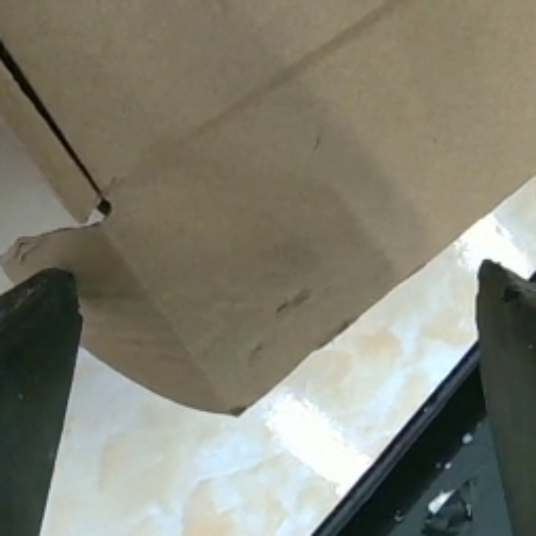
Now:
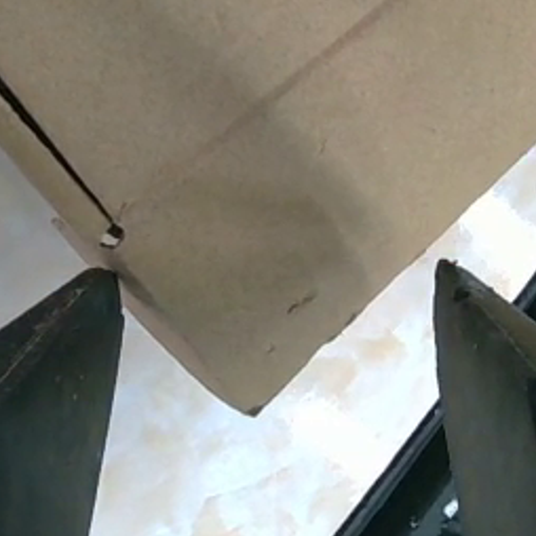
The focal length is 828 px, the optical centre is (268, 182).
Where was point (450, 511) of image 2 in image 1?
[434, 507]
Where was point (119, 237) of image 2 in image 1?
moved
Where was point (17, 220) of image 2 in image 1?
[33, 198]
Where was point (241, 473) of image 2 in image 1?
[234, 459]
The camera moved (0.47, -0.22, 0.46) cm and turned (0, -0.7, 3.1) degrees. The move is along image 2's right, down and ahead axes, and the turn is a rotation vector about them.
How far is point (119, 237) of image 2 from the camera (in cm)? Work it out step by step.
Match in image 1: it moved, so can't triangulate
Depth ≈ 13.3 cm
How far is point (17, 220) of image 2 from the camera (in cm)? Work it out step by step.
Match in image 1: (33, 198)
Lens distortion: small
With the camera's turn undone = (33, 198) rotated by (0, 0.7, -3.1) degrees = (45, 210)
Disparity in x = 45 - 17 = 28 px
Pixels from centre = 45 - 268 = -223 px
Depth = (focal length * move right - pixels from centre * move ahead) / disparity = (828 * 0.47 - (-223) * 0.46) / 28 = (389.16 - (-102.58)) / 28 = 491.74 / 28 = 17.6 cm
